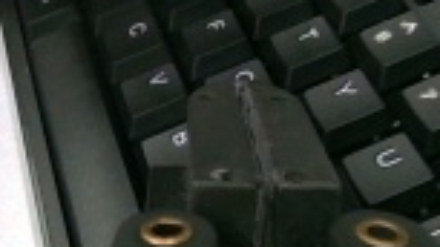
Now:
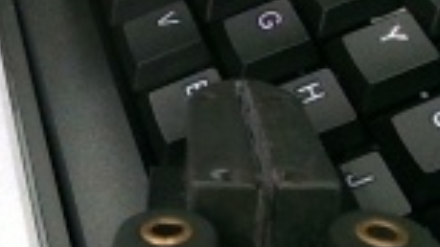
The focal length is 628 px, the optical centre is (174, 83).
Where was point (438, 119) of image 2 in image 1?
[381, 159]
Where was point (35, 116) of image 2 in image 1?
[46, 162]
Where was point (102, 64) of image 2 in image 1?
[103, 118]
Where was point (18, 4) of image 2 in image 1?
[33, 67]
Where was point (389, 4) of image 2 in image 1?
[343, 64]
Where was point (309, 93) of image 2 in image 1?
hidden
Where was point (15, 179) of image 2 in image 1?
[29, 218]
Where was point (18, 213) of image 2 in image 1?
out of view
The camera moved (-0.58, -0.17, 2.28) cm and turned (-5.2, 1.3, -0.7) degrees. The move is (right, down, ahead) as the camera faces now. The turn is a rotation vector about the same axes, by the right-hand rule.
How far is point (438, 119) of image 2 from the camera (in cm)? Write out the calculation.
Match in image 1: (381, 159)
Lens distortion: small
Corrected for the turn = (381, 159) rotated by (5.2, -1.3, 0.7) degrees = (363, 104)
Shift in x = 363 - 438 = -75 px
Pixels from centre = 363 - 174 = 189 px
Depth = (focal length × move right - pixels from centre × move ahead) / shift = (628 × (-0.58) - 189 × 2.28) / (-75) = (-364.24 - 430.92) / (-75) = -795.16 / (-75) = 10.6 cm
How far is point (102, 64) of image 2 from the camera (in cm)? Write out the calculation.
Match in image 1: (103, 118)
Lens distortion: small
Corrected for the turn = (103, 118) rotated by (5.2, -1.3, 0.7) degrees = (89, 60)
Shift in x = 89 - 102 = -13 px
Pixels from centre = 89 - 174 = -85 px
Depth = (focal length × move right - pixels from centre × move ahead) / shift = (628 × (-0.58) - (-85) × 2.28) / (-13) = (-364.24 - (-193.8)) / (-13) = -170.44 / (-13) = 13.1 cm
